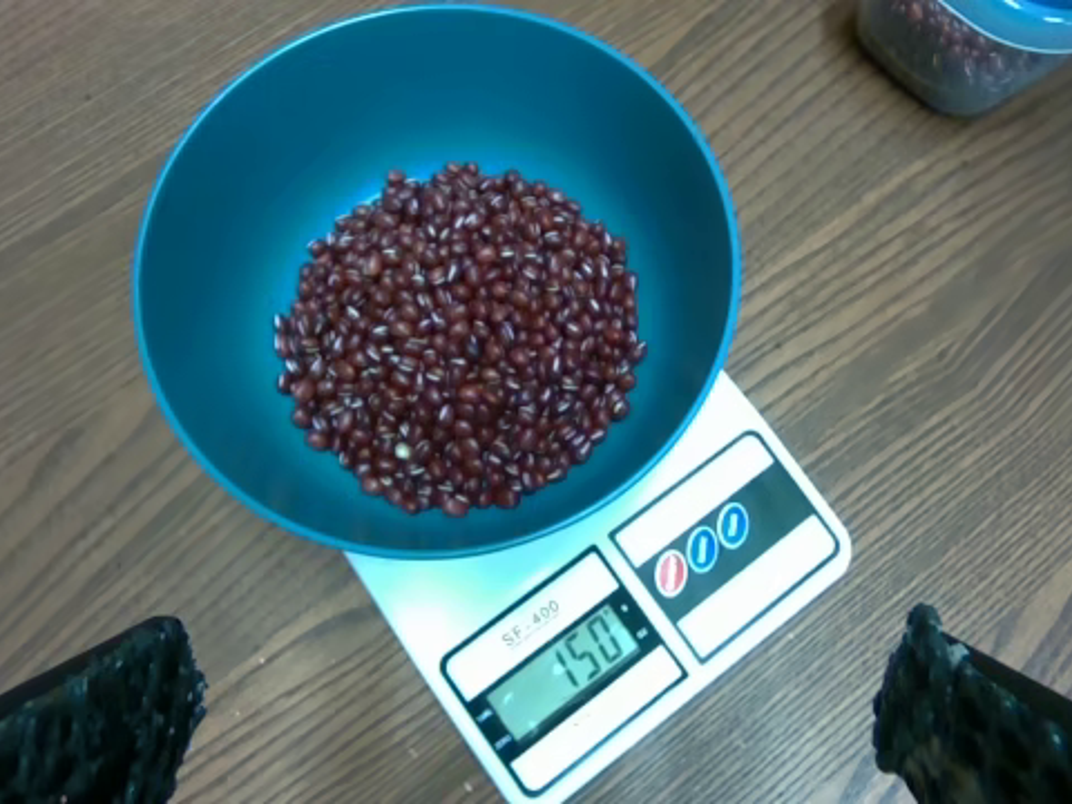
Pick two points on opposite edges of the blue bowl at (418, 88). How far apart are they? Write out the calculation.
Physical size ~ 16.6 cm
Opposite edges: (136, 331), (735, 231)
Size in the image = sqrt((735 - 136)**2 + (331 - 231)**2) = 607 px
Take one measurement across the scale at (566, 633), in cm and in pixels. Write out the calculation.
Physical size ~ 15.3 cm
Opposite edges: (434, 691), (793, 460)
Size in the image = sqrt((793 - 434)**2 + (691 - 460)**2) = 427 px
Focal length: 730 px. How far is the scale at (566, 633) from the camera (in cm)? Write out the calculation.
Depth = focal length * physical size / size in the image = 730 * 15.3 / 427 = 26.2 cm
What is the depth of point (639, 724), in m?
0.25
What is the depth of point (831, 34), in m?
0.35
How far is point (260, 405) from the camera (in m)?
0.24
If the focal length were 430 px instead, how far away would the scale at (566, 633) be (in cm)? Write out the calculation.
Depth = focal length * physical size / size in the image = 430 * 15.3 / 427 = 15.4 cm
